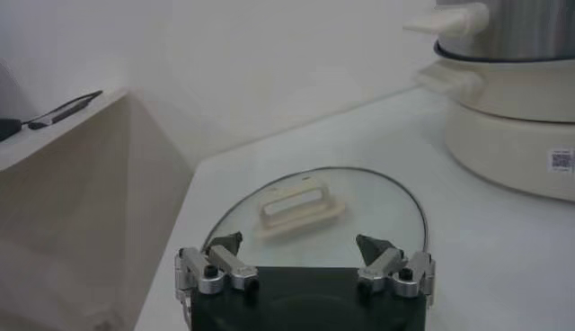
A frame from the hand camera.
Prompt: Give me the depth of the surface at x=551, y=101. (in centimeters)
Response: 24.9 cm.

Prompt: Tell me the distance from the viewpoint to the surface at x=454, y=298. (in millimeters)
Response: 252 mm.

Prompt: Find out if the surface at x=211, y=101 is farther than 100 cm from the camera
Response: Nope.

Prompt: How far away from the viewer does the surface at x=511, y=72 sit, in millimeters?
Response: 256 mm.

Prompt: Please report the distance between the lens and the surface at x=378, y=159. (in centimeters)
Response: 45.5 cm.

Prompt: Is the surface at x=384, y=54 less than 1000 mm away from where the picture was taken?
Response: Yep.

